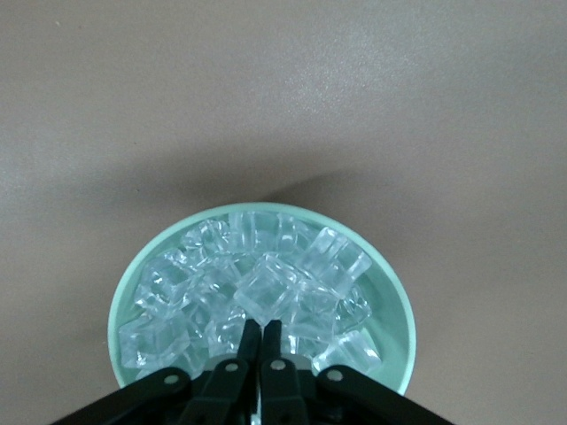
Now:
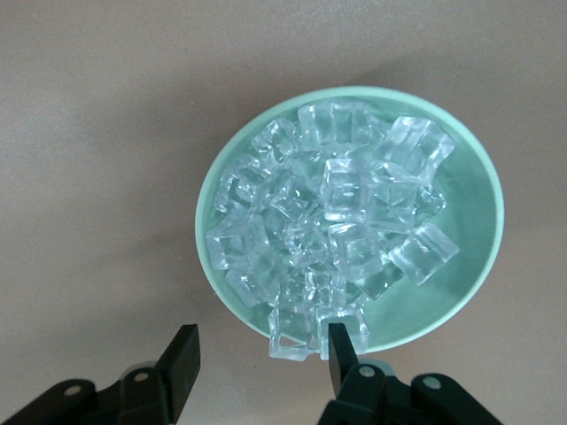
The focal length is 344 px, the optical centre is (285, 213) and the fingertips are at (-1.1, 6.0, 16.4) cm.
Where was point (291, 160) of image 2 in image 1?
[218, 259]
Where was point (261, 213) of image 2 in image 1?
[183, 309]
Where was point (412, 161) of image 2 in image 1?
[330, 272]
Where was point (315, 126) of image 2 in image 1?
[243, 231]
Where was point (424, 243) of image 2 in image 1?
[347, 353]
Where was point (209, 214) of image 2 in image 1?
[127, 308]
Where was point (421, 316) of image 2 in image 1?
out of view
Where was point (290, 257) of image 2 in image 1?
[209, 353]
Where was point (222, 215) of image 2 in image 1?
[142, 309]
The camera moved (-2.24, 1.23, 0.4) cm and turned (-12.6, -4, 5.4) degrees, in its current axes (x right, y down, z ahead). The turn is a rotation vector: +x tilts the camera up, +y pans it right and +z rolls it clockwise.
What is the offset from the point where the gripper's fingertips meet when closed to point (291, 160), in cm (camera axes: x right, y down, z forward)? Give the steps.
Same point in image 1: (218, 259)
Lens distortion: small
Corrected for the turn = (218, 259) rotated by (12.6, 4, -5.4) degrees = (244, 188)
Parallax in x = 244 - 291 = -47 px
Pixels from centre = 244 - 285 = -41 px
Depth = (focal length · move right - pixels from centre · move ahead) / parallax = (344 · (-2.24) - (-41) · 0.4) / (-47) = (-770.56 - (-16.4)) / (-47) = -754.16 / (-47) = 16.0 cm
Right of the camera = (x - centre x) · depth / focal length = (291 - 285) · 16.0 / 344 = 0.3 cm
Down from the camera = (y - centre y) · depth / focal length = (160 - 213) · 16.0 / 344 = -2.5 cm
Offset = (right, down, depth) - fingertips = (0.3, -2.5, 16.0) - (-1.1, 6.0, 16.4) = (1.4, -8.5, -0.4) cm
Would closing now pinch that exact spot? no
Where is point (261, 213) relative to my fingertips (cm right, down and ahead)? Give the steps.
Same point in image 1: (183, 309)
Lens distortion: small
Corrected for the turn = (183, 309) rotated by (12.6, 4, -5.4) degrees = (217, 238)
Parallax in x = 217 - 261 = -44 px
Pixels from centre = 217 - 285 = -68 px
Depth = (focal length · move right - pixels from centre · move ahead) / parallax = (344 · (-2.24) - (-68) · 0.4) / (-44) = (-770.56 - (-27.2)) / (-44) = -743.36 / (-44) = 16.9 cm
Right of the camera = (x - centre x) · depth / focal length = (261 - 285) · 16.9 / 344 = -1.2 cm
Down from the camera = (y - centre y) · depth / focal length = (213 - 213) · 16.9 / 344 = 0.0 cm
Offset = (right, down, depth) - fingertips = (-1.2, 0.0, 16.9) - (-1.1, 6.0, 16.4) = (-0.1, -6.0, 0.5) cm
Would closing now pinch that exact spot? no
